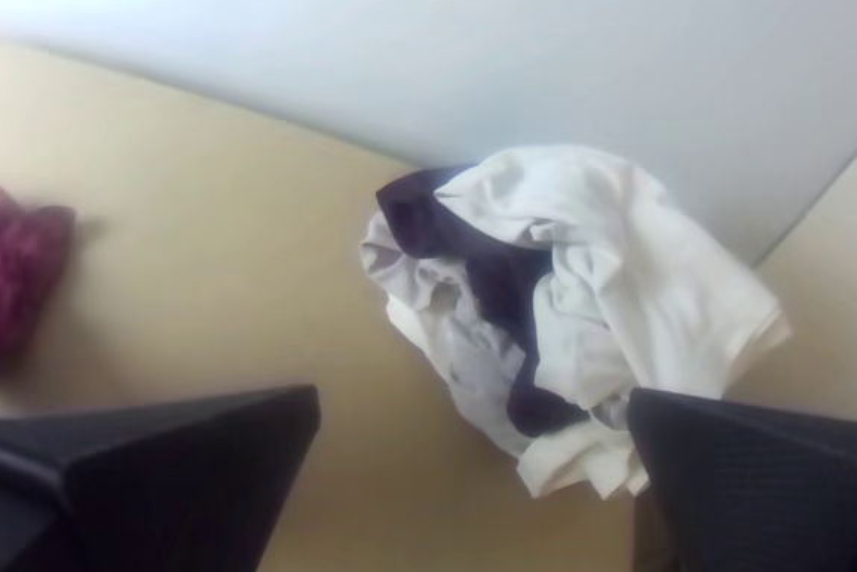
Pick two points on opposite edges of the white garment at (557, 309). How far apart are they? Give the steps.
Real size ≈ 23.1 cm
Endpoints: (454, 400), (676, 206)
Size in pixels = √((676 − 454)² + (400 − 206)²) = 295 px
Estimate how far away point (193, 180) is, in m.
0.508
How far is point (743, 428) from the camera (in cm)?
6.7
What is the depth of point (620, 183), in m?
0.388
